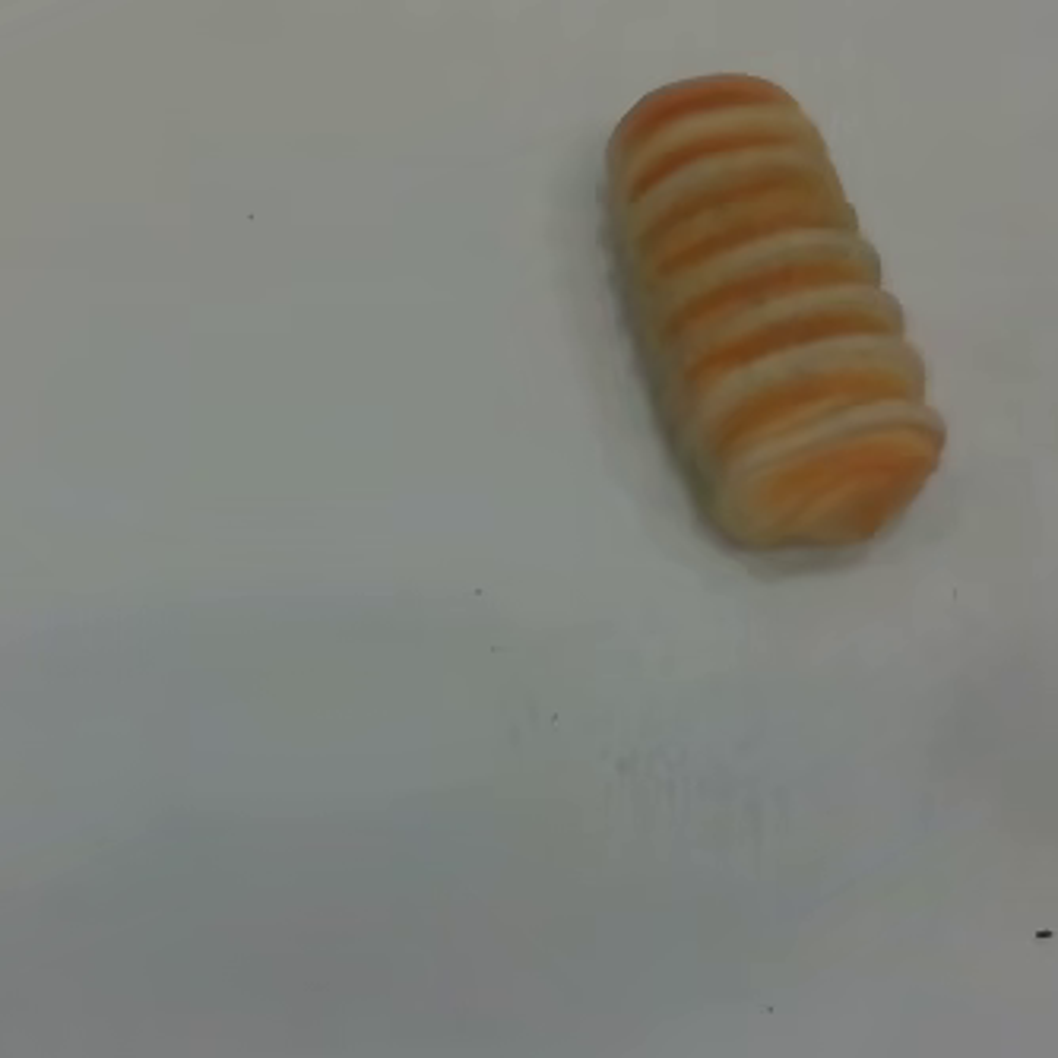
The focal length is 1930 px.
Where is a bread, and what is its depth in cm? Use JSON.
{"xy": [783, 365], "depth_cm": 48.6}
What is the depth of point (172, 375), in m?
0.53
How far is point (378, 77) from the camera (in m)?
0.58
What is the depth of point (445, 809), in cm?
47.0
